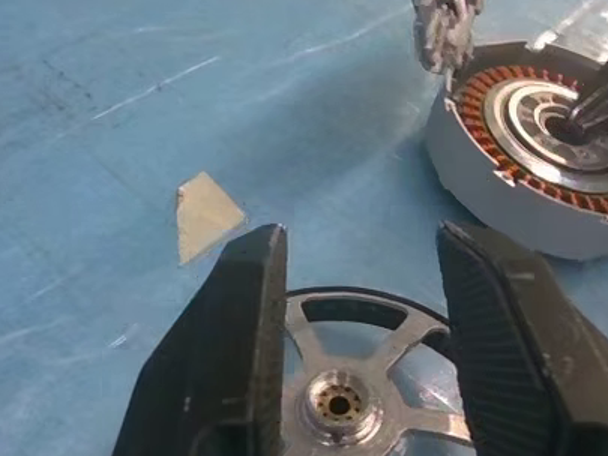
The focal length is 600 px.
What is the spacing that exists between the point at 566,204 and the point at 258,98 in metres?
0.120

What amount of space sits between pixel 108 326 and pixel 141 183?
0.172 ft

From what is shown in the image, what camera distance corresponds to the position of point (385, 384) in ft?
0.437

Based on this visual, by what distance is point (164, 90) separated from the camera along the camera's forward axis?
0.224 meters

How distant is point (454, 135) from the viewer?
202mm

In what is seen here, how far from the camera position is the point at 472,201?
0.668 ft

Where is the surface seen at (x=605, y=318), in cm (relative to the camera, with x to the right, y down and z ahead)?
(10.6, 3.2, 21.0)

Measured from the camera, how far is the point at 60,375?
0.154m

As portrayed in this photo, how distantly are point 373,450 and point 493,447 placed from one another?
52 mm

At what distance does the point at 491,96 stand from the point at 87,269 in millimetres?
158

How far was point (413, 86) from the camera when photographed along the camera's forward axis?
0.851 ft

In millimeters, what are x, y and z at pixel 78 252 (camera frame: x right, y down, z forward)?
(-66, 7, 173)

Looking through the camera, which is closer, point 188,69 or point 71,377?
point 71,377

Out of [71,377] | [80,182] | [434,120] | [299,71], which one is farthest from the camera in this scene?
[299,71]

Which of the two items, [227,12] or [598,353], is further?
[227,12]

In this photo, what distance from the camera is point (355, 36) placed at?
275 mm

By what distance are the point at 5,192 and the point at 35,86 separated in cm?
5.5

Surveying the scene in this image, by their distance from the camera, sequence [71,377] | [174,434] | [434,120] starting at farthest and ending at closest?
[434,120], [71,377], [174,434]

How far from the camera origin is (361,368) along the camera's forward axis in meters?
0.135

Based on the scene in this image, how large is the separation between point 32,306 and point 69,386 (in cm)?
2.6

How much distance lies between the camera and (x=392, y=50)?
0.274 meters

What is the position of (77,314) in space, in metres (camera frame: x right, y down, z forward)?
(-0.062, 0.024, 0.162)
